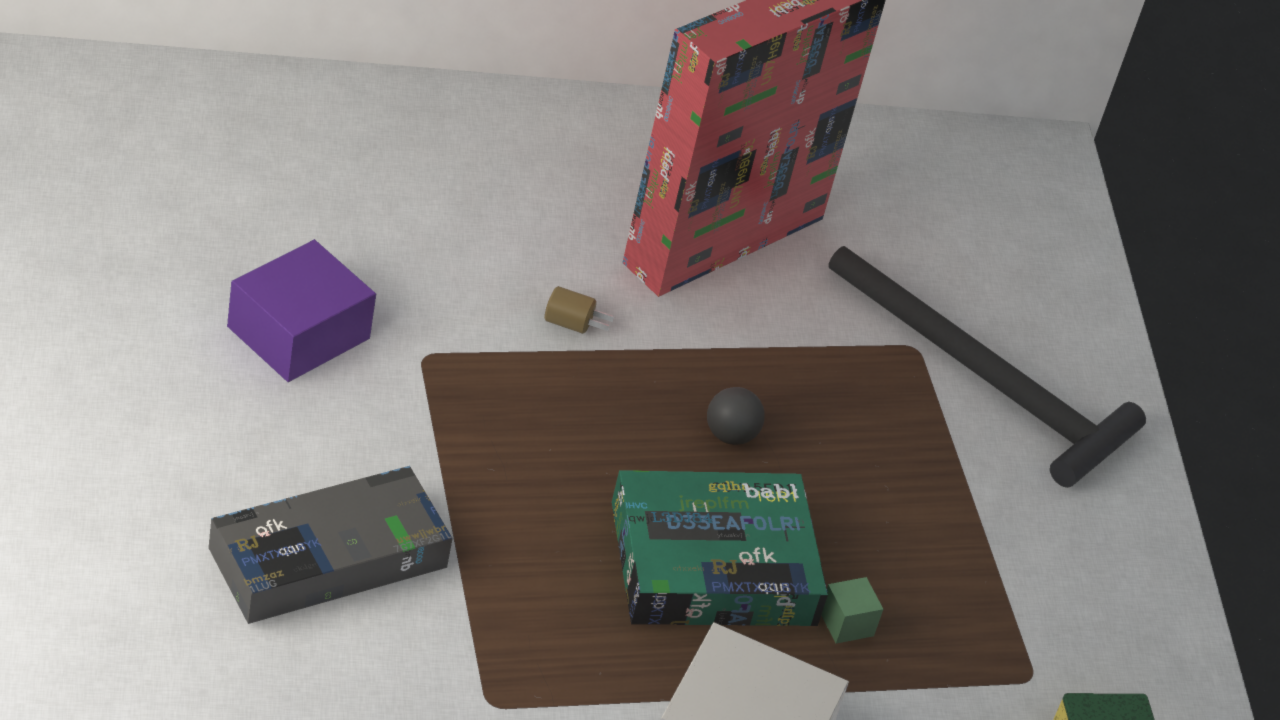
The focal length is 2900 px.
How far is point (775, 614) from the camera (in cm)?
232.1
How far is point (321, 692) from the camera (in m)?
2.209
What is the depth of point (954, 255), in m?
2.689
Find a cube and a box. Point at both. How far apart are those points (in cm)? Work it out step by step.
Cube: pixel (851, 610), depth: about 231.2 cm
Box: pixel (329, 543), depth: about 226.6 cm
Offset across the image: about 41.5 cm
Depth offset = 231.2 - 226.6 = 4.6 cm
Total distance = sqrt(offset across the image^2 + depth offset^2) = sqrt(41.5^2 + 4.6^2) = 41.8 cm
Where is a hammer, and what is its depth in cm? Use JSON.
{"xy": [999, 373], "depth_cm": 255.4}
